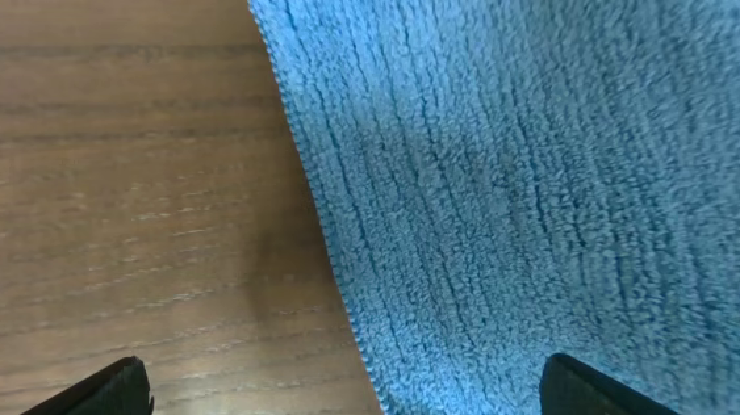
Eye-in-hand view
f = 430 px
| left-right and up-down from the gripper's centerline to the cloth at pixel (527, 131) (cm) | right: 5.7 and up: 4.6 |
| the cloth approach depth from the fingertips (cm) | 5.8 |
